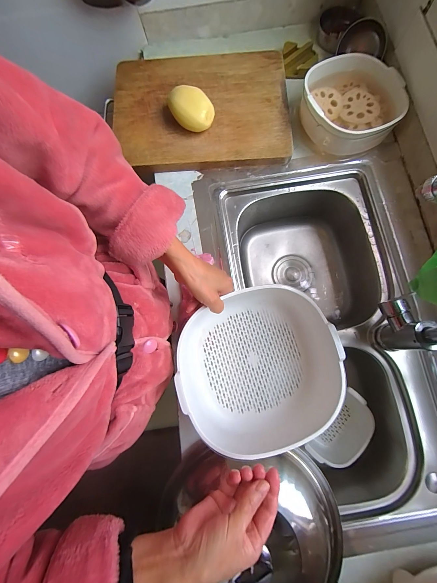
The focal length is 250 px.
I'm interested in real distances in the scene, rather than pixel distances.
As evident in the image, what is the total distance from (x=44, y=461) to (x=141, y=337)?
16.6 centimetres

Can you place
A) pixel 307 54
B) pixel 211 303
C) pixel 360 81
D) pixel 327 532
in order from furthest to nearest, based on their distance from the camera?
pixel 307 54 > pixel 360 81 > pixel 327 532 > pixel 211 303

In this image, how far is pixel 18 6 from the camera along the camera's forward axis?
22.52 inches

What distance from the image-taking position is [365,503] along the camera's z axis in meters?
0.45

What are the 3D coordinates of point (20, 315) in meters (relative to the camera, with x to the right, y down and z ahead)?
(-0.096, 0.011, 0.128)

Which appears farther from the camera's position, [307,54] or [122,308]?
[307,54]

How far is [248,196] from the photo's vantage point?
57.2cm

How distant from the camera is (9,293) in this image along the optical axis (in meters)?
0.12

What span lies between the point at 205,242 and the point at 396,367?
18.29 inches

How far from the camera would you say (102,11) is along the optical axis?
55.6 cm

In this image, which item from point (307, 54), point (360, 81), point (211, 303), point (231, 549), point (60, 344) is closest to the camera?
point (60, 344)

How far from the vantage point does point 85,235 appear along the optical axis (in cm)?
27.0

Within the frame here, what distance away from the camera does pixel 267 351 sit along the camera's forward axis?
1.575 feet

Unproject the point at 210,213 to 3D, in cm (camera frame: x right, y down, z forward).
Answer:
(-1.5, -17.9, 55.7)

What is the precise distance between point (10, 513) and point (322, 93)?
0.78m

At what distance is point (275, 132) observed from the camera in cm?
53.9

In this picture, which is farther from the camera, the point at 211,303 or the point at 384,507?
the point at 384,507

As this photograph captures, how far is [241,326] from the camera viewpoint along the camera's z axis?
483 mm

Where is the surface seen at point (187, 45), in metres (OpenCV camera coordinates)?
(-0.080, -0.665, 0.649)

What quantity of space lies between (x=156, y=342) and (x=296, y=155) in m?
0.52

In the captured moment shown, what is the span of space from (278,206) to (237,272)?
22.3cm

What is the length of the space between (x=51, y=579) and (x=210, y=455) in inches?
10.34
